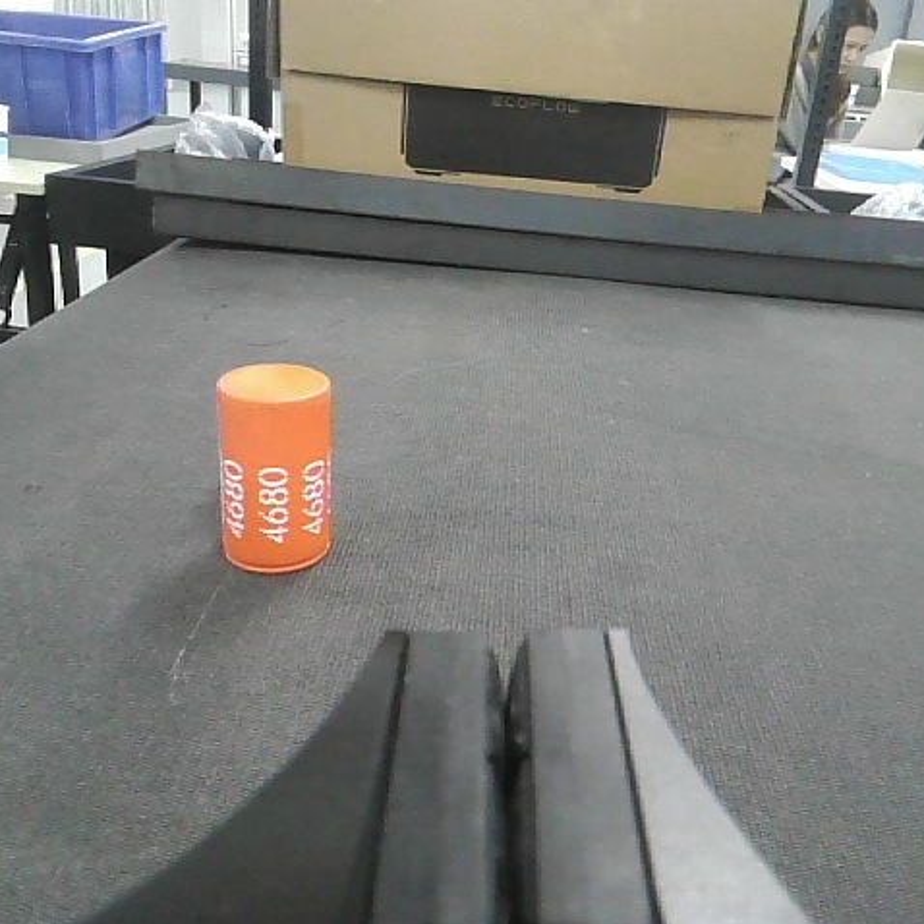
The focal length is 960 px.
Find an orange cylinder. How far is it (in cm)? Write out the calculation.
Location: (275, 468)
Edges: (275, 364), (275, 573)
Size in pixels = 573 - 364 = 209 px
True size ~ 8.9 cm
Distance = focal length * true size / size in pixels = 960 * 8.9 / 209 = 40.9 cm
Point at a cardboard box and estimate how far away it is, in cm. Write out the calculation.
Location: (540, 86)
Edges: (283, 105), (779, 105)
Size in pixels = 779 - 283 = 496 px
True size ~ 46.6 cm
Distance = focal length * true size / size in pixels = 960 * 46.6 / 496 = 90.2 cm
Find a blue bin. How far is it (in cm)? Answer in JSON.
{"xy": [29, 74], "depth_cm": 142.2}
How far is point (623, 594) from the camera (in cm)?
41.7
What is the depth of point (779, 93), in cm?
91.2
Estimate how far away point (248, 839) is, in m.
0.074
